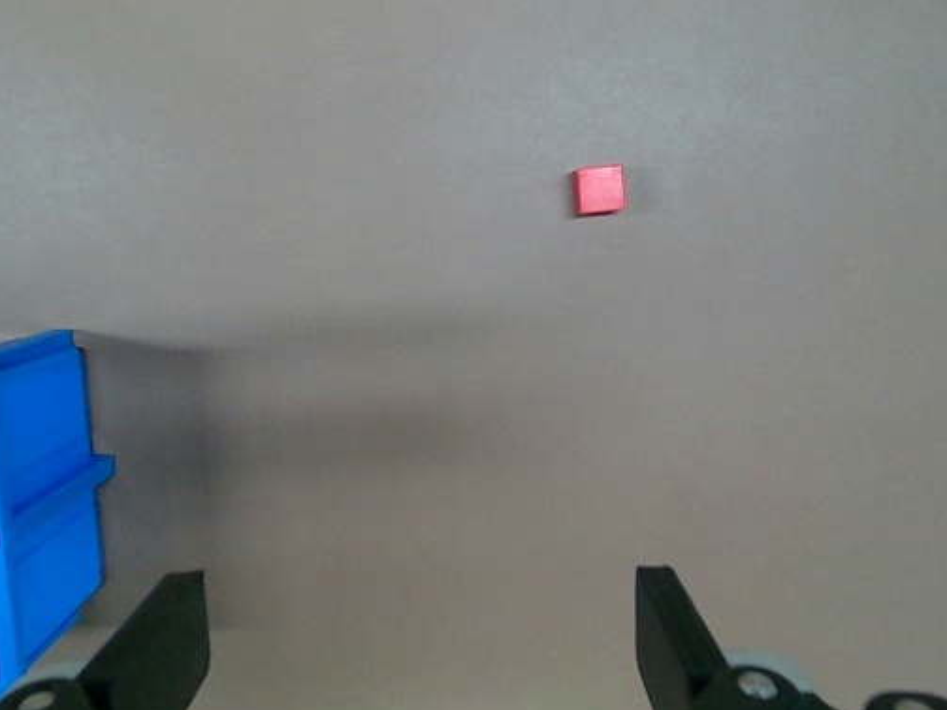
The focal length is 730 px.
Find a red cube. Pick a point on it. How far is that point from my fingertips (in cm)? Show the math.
Where the fingertips would meet: at (423, 583), depth ≈ 16.4 cm
Red cube: at (599, 193), depth ≈ 56.4 cm
Ahead = object depth - fingertip depth = 56.4 - 16.4 = 40.0 cm
Right of the fingertips ≈ 11.0 cm
Down from the fingertips ≈ -15.6 cm
Total distance = sqrt(ahead^2 + right^2 + down^2) = sqrt(40.0^2 + 11.0^2 + (-15.6)^2) = 44.3 cm
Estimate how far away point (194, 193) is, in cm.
61.0
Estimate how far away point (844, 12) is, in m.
0.564
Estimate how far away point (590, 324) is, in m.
0.612
